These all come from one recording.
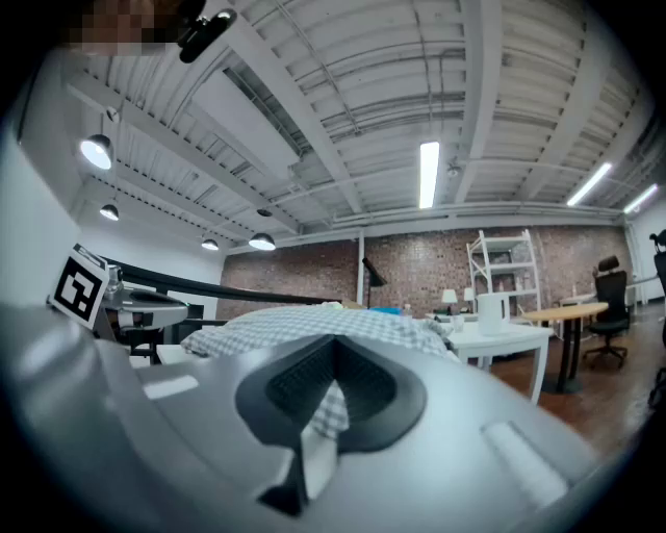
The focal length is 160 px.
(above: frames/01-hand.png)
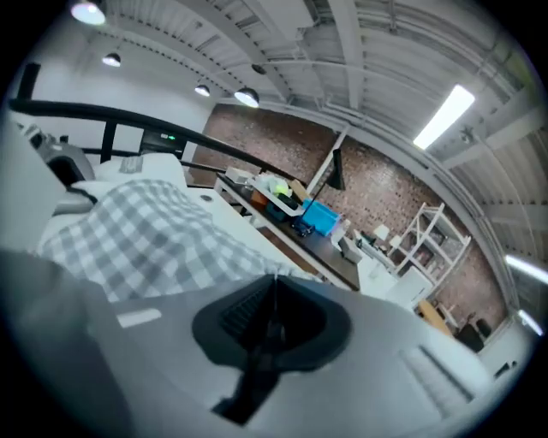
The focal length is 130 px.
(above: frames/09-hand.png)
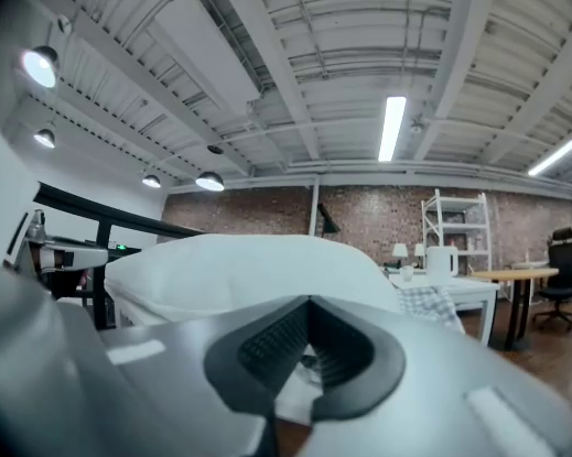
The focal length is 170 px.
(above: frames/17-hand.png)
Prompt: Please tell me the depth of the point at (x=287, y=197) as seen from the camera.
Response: Approximately 3.66 meters.

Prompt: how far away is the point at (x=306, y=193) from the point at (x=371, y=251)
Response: 1.79 meters or so.

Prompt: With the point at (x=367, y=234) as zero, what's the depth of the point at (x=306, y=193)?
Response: By about 0.66 meters.

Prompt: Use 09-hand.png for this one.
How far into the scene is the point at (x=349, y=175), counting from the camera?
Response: 2.37 meters, roughly.

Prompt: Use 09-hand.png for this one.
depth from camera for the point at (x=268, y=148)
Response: Estimated at 3.29 meters.

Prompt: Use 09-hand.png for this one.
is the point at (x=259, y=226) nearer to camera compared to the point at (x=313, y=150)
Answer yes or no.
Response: yes

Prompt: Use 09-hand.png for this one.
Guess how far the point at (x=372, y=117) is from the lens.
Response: Somewhere near 1.92 meters.

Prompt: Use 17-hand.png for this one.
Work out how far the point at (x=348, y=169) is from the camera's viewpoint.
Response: The camera is 2.88 meters from the point at (x=348, y=169).

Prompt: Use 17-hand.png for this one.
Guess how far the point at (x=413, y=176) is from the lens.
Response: Depth: 2.59 meters.

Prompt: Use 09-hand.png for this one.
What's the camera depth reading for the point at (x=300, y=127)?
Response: Approximately 2.81 meters.

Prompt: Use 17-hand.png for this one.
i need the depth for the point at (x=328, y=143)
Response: Roughly 2.83 meters.

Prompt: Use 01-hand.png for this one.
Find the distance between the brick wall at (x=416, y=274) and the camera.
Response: The camera is 2.77 meters from the brick wall at (x=416, y=274).

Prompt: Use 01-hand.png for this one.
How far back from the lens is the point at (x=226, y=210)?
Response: The depth is 3.66 meters.

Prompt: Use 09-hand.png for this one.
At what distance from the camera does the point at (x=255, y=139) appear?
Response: Close to 3.49 meters.

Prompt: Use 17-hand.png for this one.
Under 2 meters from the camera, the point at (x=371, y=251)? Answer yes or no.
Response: no

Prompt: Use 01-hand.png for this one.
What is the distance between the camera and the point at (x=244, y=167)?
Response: Depth: 2.27 meters.

